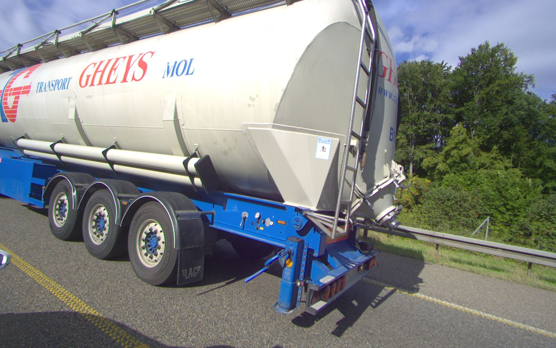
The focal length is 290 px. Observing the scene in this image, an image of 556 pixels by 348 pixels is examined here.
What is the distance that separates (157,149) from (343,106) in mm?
2755

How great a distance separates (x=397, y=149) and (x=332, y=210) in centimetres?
96

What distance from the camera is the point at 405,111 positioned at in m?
3.10

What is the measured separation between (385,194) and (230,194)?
1897mm

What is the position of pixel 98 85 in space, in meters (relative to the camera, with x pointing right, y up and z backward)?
(-2.81, 1.44, -4.44)

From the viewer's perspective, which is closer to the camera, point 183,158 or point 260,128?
point 260,128

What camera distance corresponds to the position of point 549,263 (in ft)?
21.5

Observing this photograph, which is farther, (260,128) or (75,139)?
(75,139)

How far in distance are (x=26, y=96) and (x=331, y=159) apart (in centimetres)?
691

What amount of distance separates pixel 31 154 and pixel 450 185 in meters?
19.1

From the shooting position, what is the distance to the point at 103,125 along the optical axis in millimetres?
4574

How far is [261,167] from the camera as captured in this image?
10.5 feet

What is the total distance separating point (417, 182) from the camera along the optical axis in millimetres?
3201

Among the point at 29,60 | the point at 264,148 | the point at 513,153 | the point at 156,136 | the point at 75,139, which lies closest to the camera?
the point at 264,148

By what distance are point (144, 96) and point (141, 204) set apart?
1405 mm

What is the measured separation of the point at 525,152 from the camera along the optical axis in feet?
174

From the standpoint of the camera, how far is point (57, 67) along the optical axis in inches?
218

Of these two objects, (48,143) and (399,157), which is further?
(48,143)

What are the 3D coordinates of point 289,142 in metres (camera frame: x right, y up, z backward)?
(0.10, 0.37, -2.80)

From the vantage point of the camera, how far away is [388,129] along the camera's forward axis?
295cm

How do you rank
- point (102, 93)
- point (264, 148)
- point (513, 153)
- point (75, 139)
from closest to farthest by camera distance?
point (264, 148) < point (102, 93) < point (75, 139) < point (513, 153)

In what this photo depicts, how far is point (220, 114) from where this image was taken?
3.18 m

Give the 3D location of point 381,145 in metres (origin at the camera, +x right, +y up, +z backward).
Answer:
(1.01, 0.35, -2.83)
